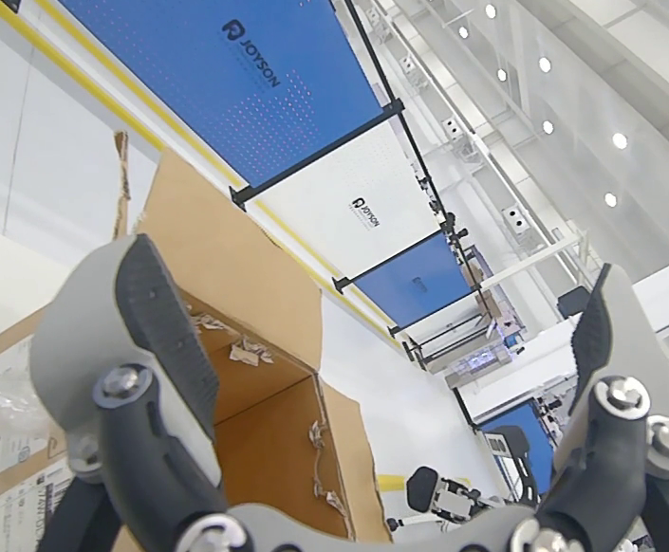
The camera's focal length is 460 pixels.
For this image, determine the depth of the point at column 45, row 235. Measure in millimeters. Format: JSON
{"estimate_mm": 1341}
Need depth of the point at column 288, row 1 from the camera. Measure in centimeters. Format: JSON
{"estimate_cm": 195.1}
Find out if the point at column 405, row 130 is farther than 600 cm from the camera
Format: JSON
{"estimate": false}
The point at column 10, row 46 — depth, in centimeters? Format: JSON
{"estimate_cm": 161.0}
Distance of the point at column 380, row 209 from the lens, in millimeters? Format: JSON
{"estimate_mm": 3310}
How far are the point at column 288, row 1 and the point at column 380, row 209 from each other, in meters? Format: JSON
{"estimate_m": 1.635}
